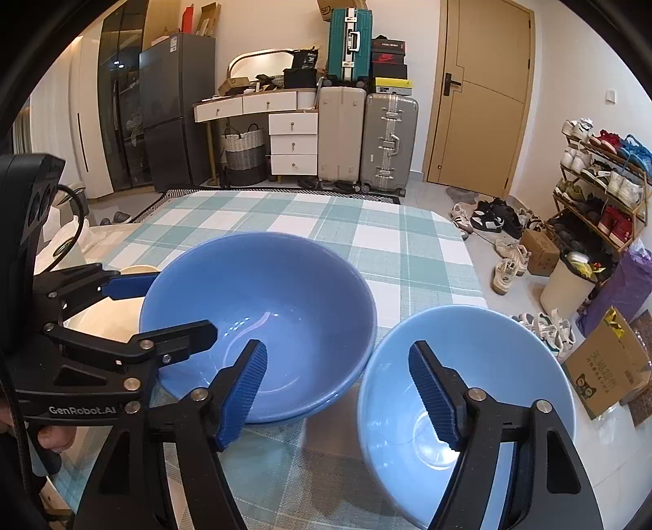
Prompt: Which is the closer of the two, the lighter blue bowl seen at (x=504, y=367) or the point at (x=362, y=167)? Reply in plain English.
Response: Weighing the lighter blue bowl seen at (x=504, y=367) against the point at (x=362, y=167) for camera distance, the nearer is the lighter blue bowl seen at (x=504, y=367).

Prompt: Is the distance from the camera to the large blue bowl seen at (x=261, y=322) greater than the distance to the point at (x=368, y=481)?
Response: Yes

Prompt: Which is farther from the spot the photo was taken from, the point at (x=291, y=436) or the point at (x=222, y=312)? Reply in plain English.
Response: As for the point at (x=291, y=436) and the point at (x=222, y=312), the farther away is the point at (x=222, y=312).

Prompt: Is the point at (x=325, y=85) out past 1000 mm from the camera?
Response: Yes

